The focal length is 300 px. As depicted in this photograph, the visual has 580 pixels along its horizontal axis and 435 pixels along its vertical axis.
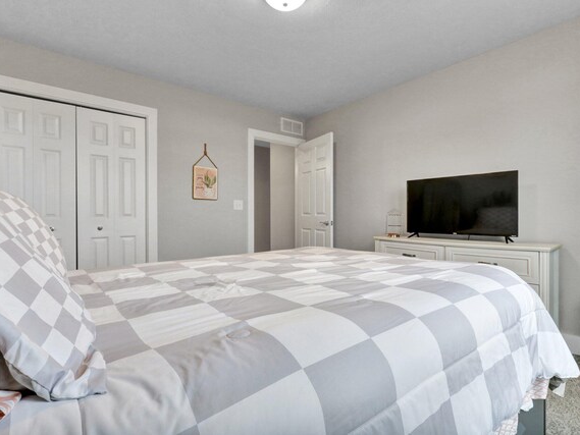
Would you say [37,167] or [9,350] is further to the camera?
[37,167]

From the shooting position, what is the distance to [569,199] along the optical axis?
234 cm

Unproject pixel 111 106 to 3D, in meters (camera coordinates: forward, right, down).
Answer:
(2.98, -1.76, -1.10)

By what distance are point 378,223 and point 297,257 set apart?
1974 mm

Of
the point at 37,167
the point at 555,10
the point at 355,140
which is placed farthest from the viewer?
the point at 355,140

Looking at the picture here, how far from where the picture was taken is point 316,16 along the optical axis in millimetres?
2246

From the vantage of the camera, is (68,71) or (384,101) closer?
(68,71)

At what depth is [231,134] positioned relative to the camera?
3873mm

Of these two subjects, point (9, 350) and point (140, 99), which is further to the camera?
point (140, 99)

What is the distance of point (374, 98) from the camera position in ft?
12.2

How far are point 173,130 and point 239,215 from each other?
1279mm

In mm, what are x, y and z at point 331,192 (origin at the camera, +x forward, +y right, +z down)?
(3894, 541, -329)

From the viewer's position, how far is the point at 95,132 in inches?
116

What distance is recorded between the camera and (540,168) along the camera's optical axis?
249 cm

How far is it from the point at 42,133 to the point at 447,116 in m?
3.85

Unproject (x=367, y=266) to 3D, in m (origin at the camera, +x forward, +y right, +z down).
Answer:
(1.61, 0.41, 0.26)

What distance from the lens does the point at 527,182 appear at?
2563mm

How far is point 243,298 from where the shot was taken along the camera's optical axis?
1.01 metres

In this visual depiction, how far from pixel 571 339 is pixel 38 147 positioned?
15.4 ft

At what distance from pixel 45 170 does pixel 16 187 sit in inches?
10.0

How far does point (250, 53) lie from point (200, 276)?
2.26 m

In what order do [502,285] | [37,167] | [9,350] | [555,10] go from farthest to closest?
[37,167] > [555,10] > [502,285] > [9,350]

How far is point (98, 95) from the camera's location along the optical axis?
9.62 feet
